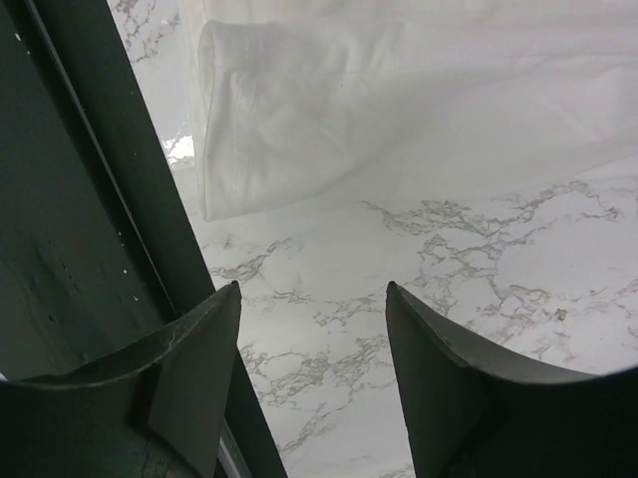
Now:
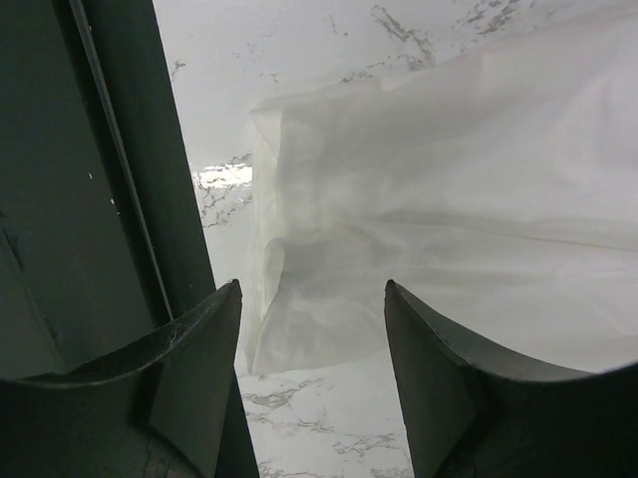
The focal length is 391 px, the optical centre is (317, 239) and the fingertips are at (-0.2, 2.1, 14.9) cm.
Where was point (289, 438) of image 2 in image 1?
[267, 314]
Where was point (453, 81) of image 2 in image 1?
out of view
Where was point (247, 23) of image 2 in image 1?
out of view
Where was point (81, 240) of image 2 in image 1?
out of view
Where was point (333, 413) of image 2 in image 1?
[308, 279]
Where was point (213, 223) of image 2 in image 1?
[142, 56]
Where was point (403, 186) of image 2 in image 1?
out of view
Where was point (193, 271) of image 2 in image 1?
[135, 136]
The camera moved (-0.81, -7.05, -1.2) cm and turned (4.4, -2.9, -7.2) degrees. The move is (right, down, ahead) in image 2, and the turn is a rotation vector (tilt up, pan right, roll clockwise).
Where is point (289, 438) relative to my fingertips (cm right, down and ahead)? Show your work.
In image 1: (267, 314)
Lens distortion: small
With the camera's turn undone = (267, 314) rotated by (-4.4, 2.9, 7.2) degrees = (275, 339)
Shift in y = 339 - 438 = -99 px
Pixels from centre = 339 - 239 = 100 px
Depth = (focal length * move down - pixels from centre * move ahead) / shift = (391 * (-7.05) - 100 * (-1.2)) / (-99) = (-2756.55 - (-120)) / (-99) = -2636.55 / (-99) = 26.6 cm
Right of the camera = (x - centre x) * depth / focal length = (289 - 317) * 26.6 / 391 = -1.9 cm
Down from the camera = (y - centre y) * depth / focal length = (438 - 239) * 26.6 / 391 = 13.5 cm
From the fingertips = (right, down, depth) - fingertips = (-1.9, 13.5, 26.6) - (-0.2, 2.1, 14.9) = (-1.7, 11.4, 11.7) cm
Would closing now pinch that exact spot? no
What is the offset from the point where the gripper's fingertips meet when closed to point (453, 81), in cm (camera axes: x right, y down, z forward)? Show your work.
In image 1: out of view, so can't triangulate
Estimated depth: about 16.7 cm
Right of the camera = (x - centre x) * depth / focal length = (453 - 317) * 16.7 / 391 = 5.8 cm
Down from the camera = (y - centre y) * depth / focal length = (81 - 239) * 16.7 / 391 = -6.7 cm
From the fingertips = (right, down, depth) - fingertips = (5.8, -6.7, 16.7) - (-0.2, 2.1, 14.9) = (6.0, -8.8, 1.8) cm
Would closing now pinch that exact spot? no
